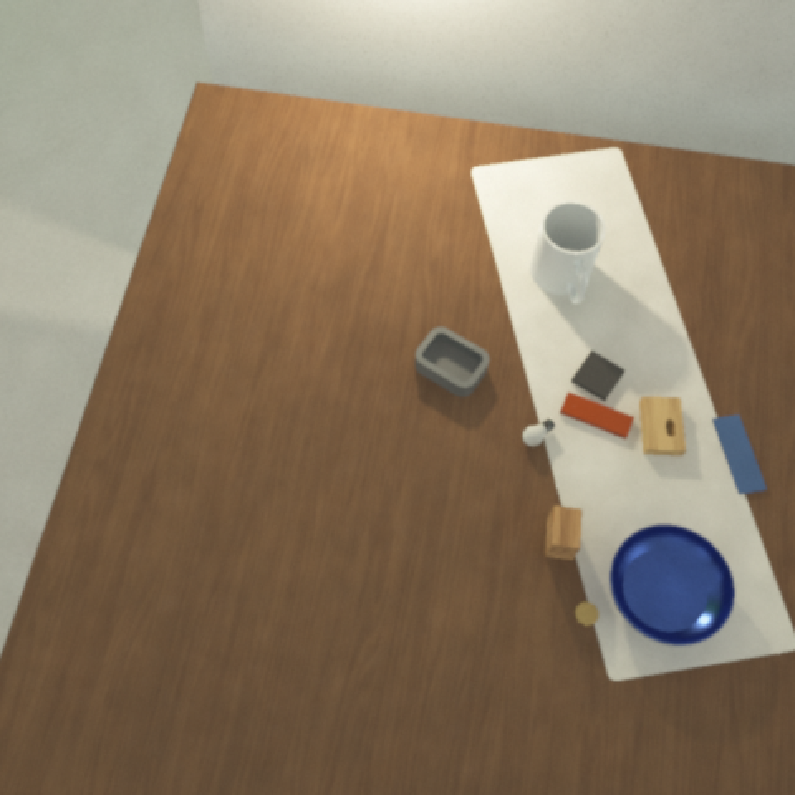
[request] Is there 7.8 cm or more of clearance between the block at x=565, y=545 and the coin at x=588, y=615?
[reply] No
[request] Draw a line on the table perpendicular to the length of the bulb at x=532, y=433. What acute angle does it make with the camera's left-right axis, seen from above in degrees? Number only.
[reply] 50
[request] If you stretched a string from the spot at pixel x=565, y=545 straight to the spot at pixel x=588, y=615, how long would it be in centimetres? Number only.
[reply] 8.2
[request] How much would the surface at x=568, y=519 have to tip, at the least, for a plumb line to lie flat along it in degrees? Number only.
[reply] 90
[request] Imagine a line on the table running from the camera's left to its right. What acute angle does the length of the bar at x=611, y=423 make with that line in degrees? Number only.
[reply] 23
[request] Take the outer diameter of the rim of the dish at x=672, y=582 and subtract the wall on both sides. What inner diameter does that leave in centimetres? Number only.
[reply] 12.7
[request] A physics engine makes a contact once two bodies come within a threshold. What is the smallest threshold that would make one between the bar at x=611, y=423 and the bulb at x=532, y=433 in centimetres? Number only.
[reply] 2.0
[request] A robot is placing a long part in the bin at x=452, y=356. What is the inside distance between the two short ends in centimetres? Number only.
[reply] 6.5
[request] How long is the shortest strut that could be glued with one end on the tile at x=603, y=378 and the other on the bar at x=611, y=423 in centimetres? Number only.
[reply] 0.9
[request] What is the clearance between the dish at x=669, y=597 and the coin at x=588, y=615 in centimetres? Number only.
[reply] 2.2
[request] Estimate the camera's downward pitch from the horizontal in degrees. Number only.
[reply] 64
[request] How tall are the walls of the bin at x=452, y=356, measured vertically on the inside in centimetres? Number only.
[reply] 1.8
